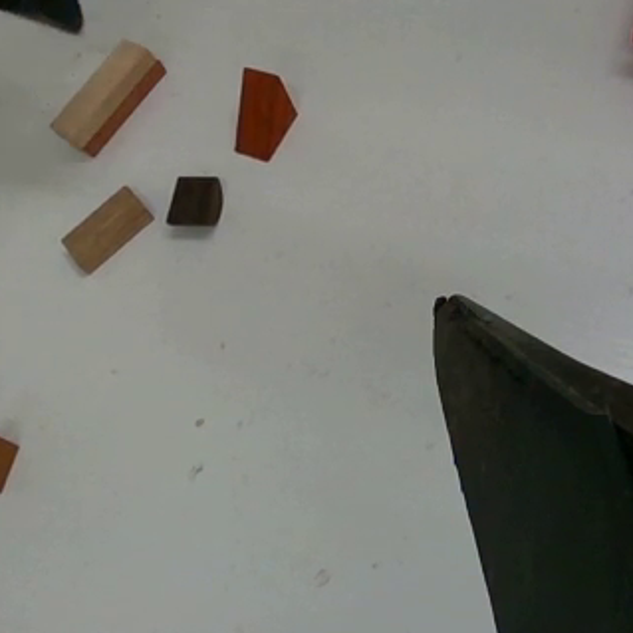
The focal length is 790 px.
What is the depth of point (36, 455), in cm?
47.6
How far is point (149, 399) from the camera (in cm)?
46.7
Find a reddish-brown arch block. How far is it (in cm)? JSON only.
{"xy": [264, 116], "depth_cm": 51.8}
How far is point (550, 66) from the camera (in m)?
0.48
